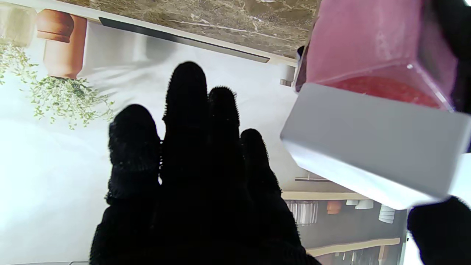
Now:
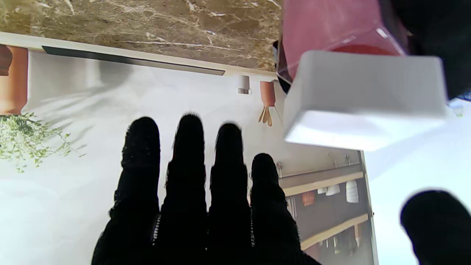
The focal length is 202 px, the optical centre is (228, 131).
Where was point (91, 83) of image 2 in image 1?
[137, 57]
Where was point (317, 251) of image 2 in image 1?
[331, 261]
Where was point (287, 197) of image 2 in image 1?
[310, 201]
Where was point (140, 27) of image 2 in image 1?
[185, 8]
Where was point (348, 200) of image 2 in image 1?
[380, 218]
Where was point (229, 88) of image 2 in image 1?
[271, 77]
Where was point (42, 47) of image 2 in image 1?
[99, 18]
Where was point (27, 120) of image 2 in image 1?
[80, 85]
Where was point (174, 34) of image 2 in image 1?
[218, 18]
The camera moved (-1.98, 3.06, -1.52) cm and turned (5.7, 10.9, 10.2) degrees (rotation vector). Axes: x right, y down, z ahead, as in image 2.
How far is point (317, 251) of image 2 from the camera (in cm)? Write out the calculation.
In image 1: (331, 261)
Lens distortion: small
With the camera's turn undone = (331, 261) rotated by (-5.7, -10.9, -10.2) degrees = (313, 261)
Disparity in y = 261 - 251 = 10 px
Pixels from centre = 261 - 131 = 130 px
Depth = (focal length · move down - pixels from centre · move ahead) / disparity = (202 · 3.06 - 130 · (-1.52)) / 10 = (618.12 - (-197.6)) / 10 = 815.72 / 10 = 81.6 cm
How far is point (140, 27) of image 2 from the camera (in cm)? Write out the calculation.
In image 1: (185, 8)
Lens distortion: small
With the camera's turn undone = (185, 8) rotated by (-5.7, -10.9, -10.2) degrees = (126, 40)
Disparity in x = 126 - 140 = -14 px
Pixels from centre = 126 - 228 = -102 px
Depth = (focal length · move right - pixels from centre · move ahead) / disparity = (202 · (-1.98) - (-102) · (-1.52)) / (-14) = (-399.96 - 155.04) / (-14) = -555 / (-14) = 39.6 cm
